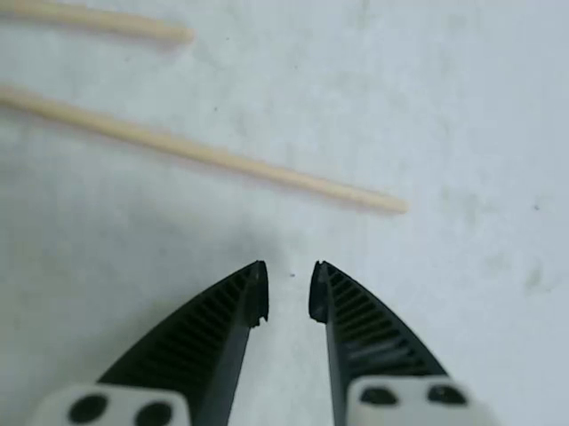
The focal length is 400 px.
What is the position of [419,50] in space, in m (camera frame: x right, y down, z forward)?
(0.060, -0.067, 0.173)

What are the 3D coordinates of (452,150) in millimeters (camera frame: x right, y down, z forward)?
(76, -25, 177)

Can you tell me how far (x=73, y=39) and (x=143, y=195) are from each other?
5.5cm

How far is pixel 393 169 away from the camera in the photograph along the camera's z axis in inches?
6.62

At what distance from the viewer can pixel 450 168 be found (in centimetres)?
17.6

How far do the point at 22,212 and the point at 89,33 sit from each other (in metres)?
0.062

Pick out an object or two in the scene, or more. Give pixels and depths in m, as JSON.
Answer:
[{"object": "loose chopstick", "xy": [222, 160], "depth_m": 0.147}]

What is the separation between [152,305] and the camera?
0.467 ft

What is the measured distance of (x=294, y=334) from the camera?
158 mm

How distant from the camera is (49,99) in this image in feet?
0.429

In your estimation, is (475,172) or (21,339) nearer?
(21,339)

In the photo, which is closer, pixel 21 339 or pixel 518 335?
pixel 21 339

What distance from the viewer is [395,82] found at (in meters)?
0.169

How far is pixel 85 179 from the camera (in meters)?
0.135

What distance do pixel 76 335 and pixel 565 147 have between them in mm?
229

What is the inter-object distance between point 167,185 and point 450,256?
122 mm

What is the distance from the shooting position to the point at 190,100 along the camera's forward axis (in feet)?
0.470
